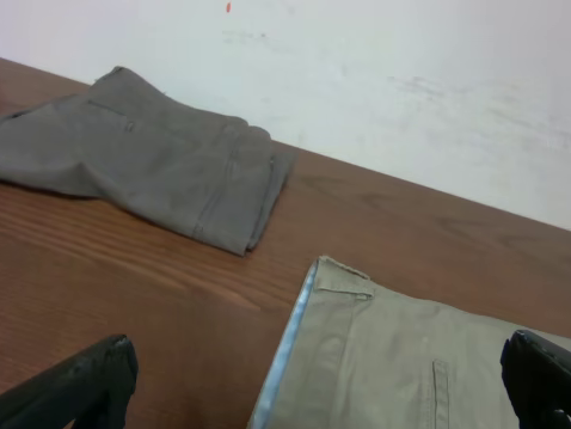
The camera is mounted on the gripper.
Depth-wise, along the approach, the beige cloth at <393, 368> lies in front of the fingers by 0.143 m.
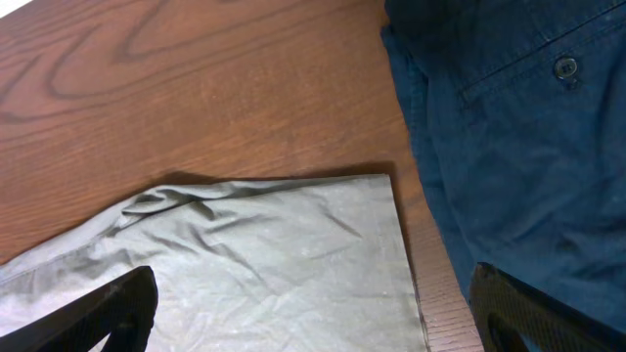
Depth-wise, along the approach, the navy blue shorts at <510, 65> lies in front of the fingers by 0.172 m.
